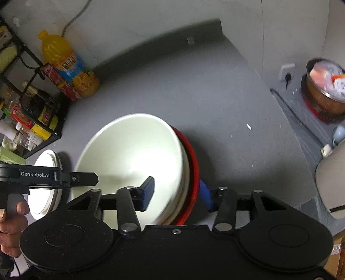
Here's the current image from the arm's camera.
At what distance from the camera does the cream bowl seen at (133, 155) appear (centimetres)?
19.8 centimetres.
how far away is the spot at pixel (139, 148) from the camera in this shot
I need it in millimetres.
193 millimetres.
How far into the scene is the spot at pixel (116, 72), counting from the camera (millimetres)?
454 millimetres.
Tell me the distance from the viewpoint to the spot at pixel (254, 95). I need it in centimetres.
28.2 centimetres.
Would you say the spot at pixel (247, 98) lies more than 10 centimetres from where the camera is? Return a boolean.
True
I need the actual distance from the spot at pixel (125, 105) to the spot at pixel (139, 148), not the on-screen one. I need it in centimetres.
21.8 centimetres.
